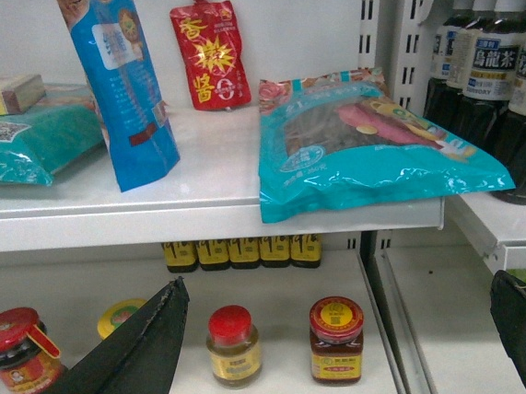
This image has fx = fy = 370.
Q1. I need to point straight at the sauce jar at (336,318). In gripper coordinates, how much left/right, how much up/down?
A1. 3.7 cm to the right; 28.9 cm down

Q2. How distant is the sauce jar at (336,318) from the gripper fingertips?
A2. About 39.5 cm

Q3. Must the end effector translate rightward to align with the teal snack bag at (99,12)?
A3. No

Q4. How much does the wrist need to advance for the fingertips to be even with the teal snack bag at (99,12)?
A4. About 25.9 cm

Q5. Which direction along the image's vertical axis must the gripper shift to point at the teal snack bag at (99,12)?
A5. Up

